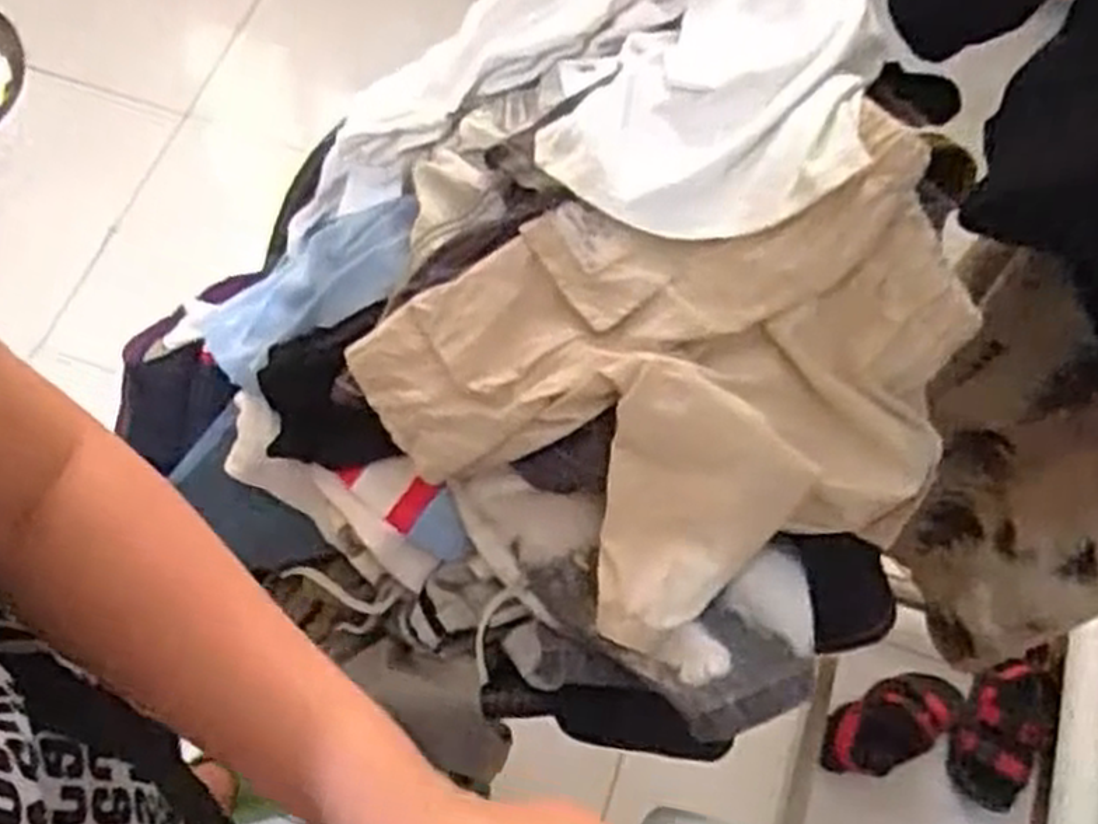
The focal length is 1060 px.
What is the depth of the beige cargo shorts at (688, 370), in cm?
62.8
